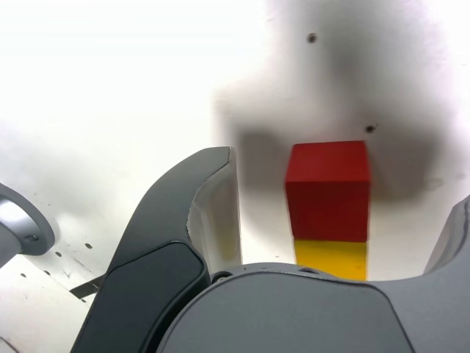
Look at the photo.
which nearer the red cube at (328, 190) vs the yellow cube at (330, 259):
the red cube
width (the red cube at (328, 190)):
4.0 cm
